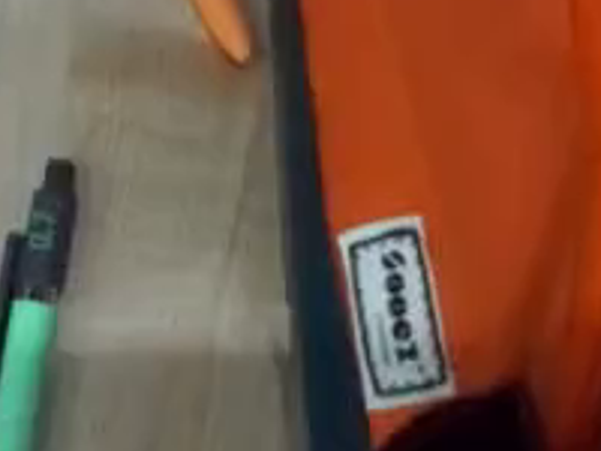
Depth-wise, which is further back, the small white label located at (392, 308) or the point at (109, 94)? My answer is the point at (109, 94).
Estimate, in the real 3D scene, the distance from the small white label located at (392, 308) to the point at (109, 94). approx 9.7 cm
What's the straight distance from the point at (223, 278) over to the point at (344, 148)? The distance is about 5.3 cm.
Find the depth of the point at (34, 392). The camera is 24.4 cm from the point at (34, 392).
